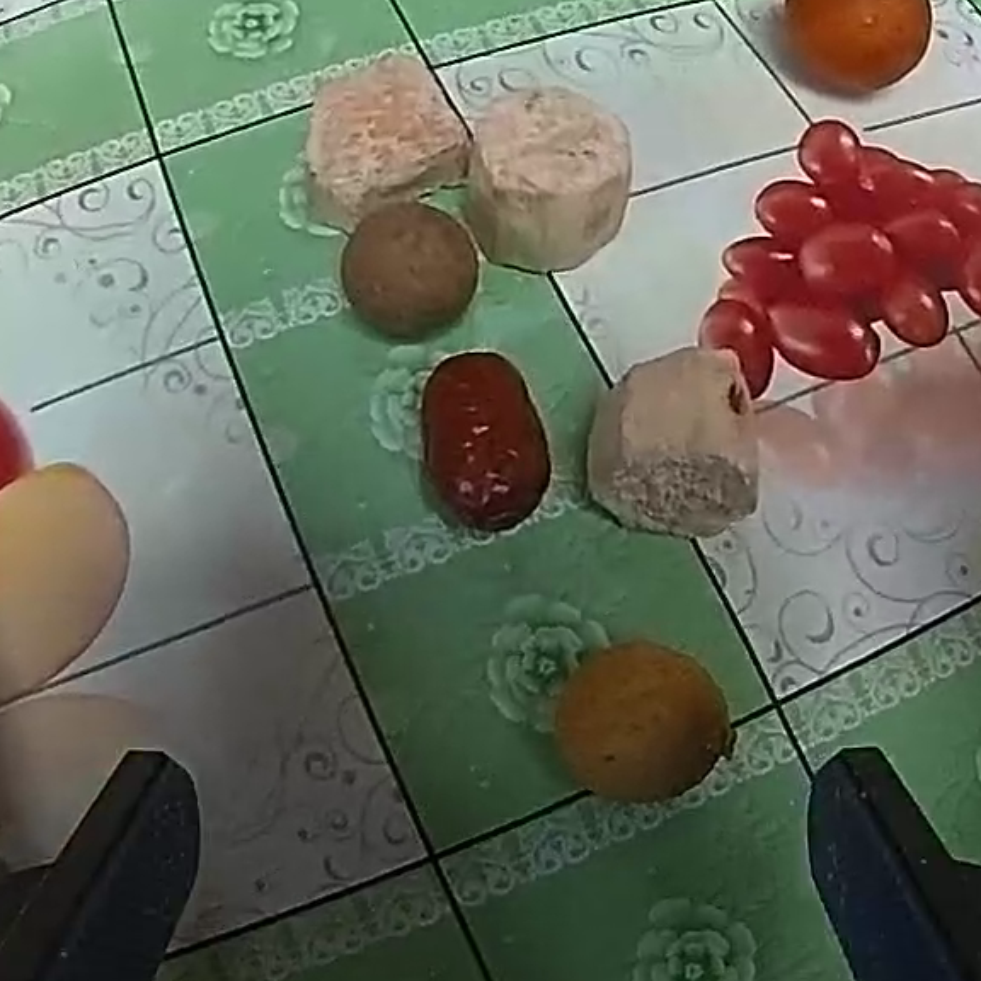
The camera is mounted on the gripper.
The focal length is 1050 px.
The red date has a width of 2.0 cm.
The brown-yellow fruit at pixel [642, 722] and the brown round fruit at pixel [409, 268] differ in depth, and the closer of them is the brown-yellow fruit.
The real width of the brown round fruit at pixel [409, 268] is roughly 2.3 cm.
